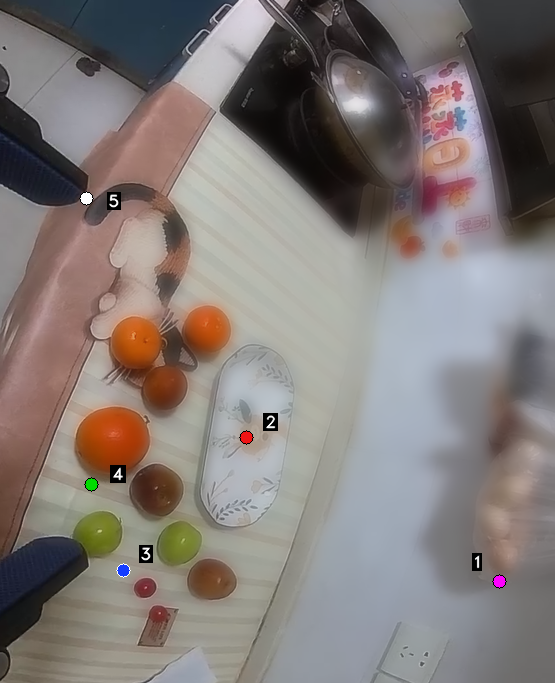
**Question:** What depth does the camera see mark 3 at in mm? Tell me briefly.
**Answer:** The photo places mark 3 at a depth of 451 mm.

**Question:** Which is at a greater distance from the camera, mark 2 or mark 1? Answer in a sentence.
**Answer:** Between mark 2 and mark 1, the greater distance from the camera belongs to mark 2.

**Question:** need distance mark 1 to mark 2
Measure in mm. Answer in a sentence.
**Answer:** Taking depth into account, mark 1 and mark 2 are 434 mm apart.

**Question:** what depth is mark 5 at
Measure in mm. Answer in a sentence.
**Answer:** Relative to the camera, mark 5 sits at a depth of 486 mm.

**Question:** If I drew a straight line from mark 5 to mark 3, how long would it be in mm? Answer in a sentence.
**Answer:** In the real scene, mark 5 and mark 3 are separated by 513 mm, point to point.

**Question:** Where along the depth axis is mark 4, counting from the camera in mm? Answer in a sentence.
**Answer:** From where the picture was taken, mark 4 is about 436 mm away.

